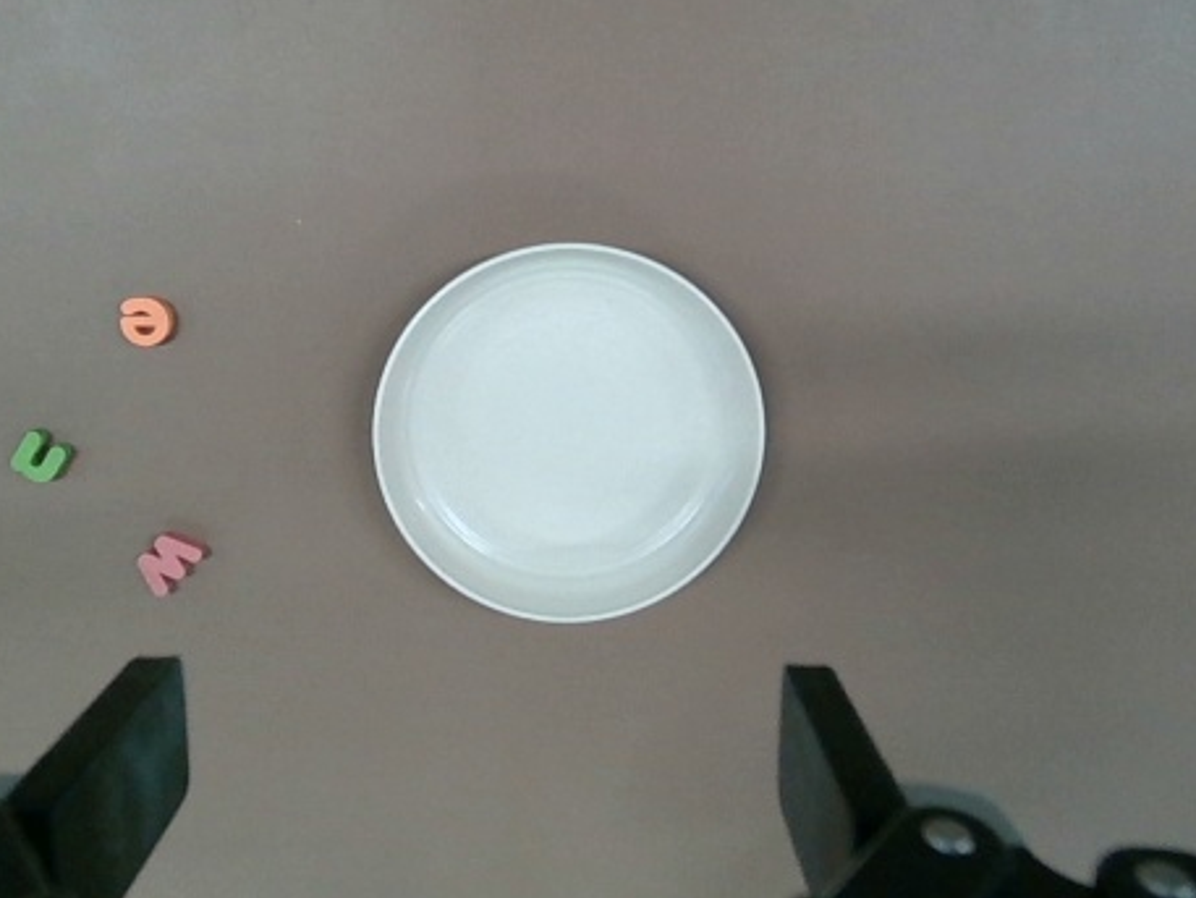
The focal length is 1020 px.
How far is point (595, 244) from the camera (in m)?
0.522
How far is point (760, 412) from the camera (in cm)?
51.2
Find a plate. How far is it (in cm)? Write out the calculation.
Location: (566, 420)
Edge pixels: (375, 433), (762, 433)
Size in the image = 762 − 375 = 387 px
Physical size ≈ 19.7 cm
Distance = focal length × physical size / size in the image = 1020 × 19.7 / 387 = 51.9 cm
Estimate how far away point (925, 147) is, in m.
0.515
